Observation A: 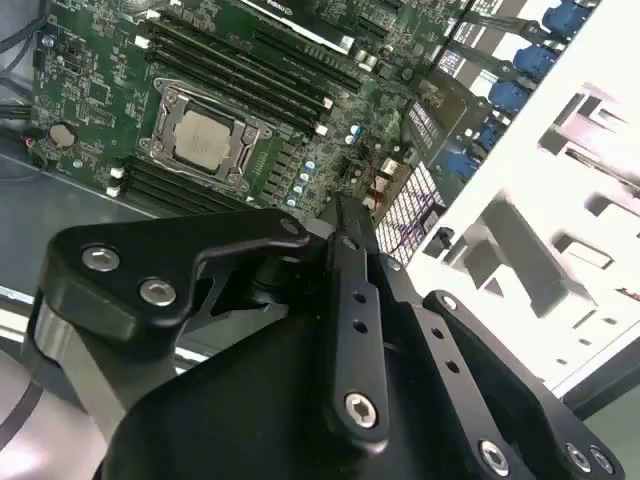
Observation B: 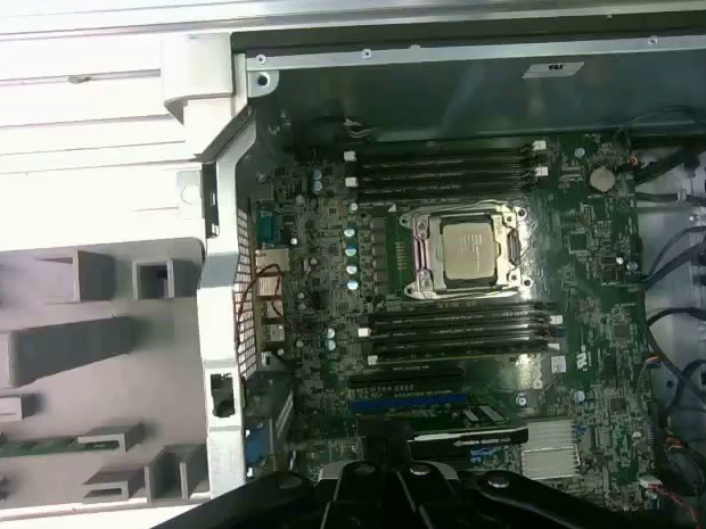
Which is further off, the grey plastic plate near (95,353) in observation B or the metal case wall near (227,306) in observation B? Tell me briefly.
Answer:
The grey plastic plate is more distant.
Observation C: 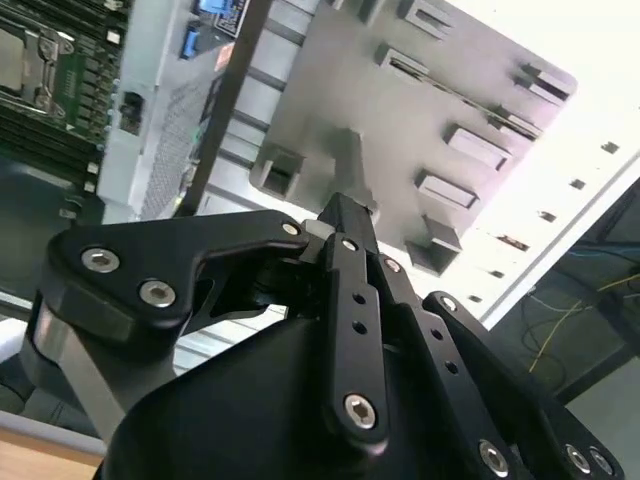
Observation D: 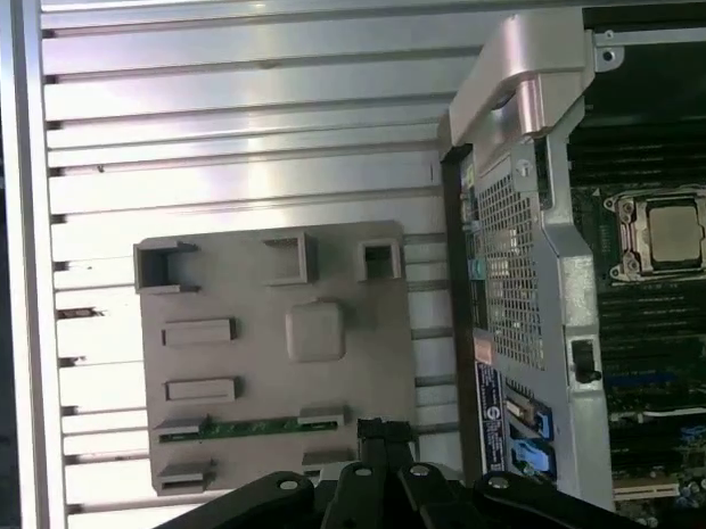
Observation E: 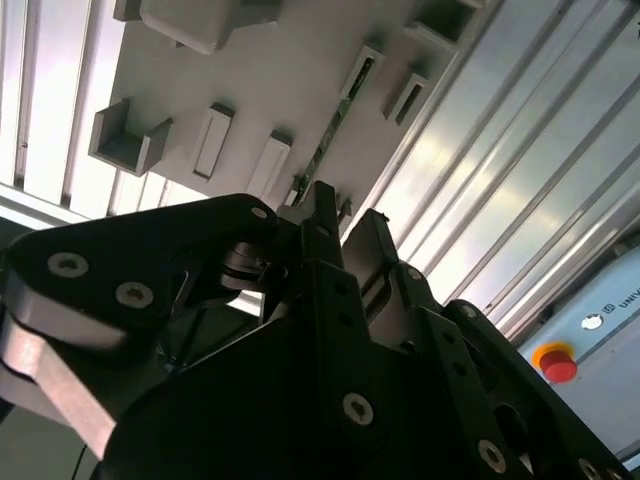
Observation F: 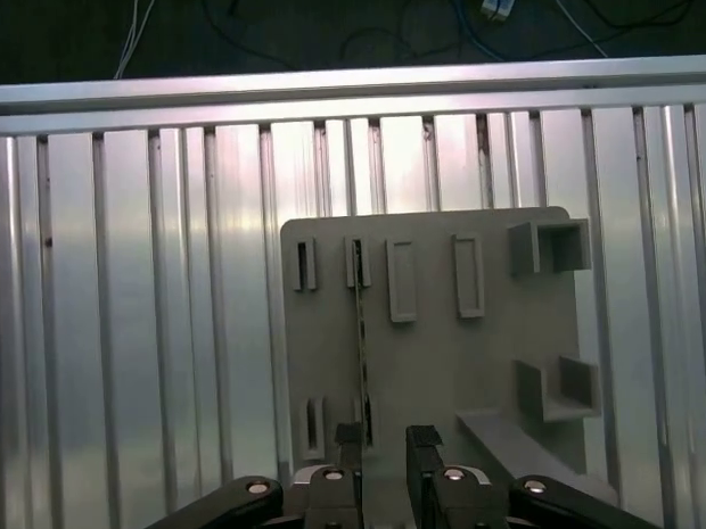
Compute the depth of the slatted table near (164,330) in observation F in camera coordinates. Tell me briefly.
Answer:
Its depth is about 32.0 cm.
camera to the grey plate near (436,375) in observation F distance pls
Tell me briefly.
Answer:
I'd estimate 31.4 cm.
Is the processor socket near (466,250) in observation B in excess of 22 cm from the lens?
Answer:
yep
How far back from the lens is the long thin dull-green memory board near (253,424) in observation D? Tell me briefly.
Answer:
36.0 cm or so.
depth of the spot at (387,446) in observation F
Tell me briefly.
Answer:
Depth: 31.2 cm.
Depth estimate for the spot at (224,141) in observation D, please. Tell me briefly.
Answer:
37.8 cm or so.
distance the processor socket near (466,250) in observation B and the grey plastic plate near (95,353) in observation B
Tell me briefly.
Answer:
28.3 cm or so.
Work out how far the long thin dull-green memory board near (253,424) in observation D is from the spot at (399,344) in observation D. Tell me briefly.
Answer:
Roughly 13.4 cm.
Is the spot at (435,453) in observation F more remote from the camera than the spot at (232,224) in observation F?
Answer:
nope
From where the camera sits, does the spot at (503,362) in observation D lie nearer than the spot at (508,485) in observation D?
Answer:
nope
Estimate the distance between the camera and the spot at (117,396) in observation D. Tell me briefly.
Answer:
Close to 36.8 cm.
